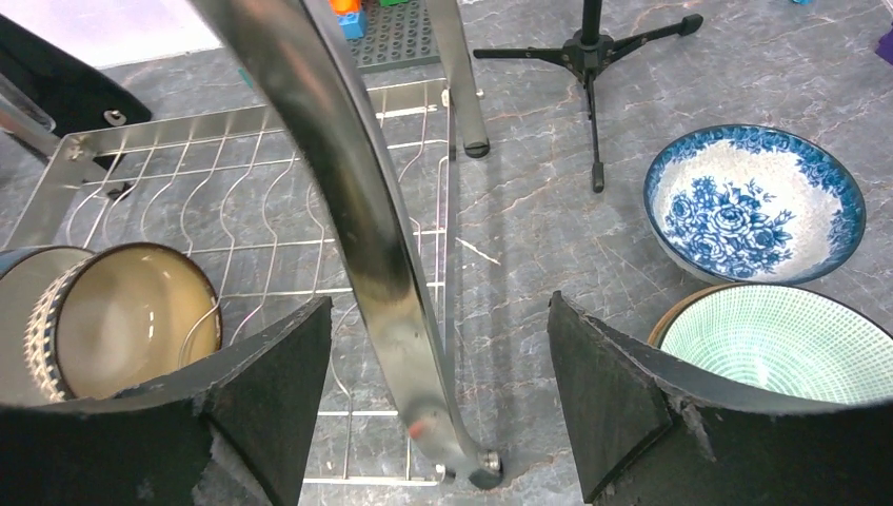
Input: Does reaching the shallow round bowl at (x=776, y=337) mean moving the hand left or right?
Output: The answer is right.
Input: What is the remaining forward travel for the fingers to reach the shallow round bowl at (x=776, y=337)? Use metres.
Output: Still 0.039 metres.
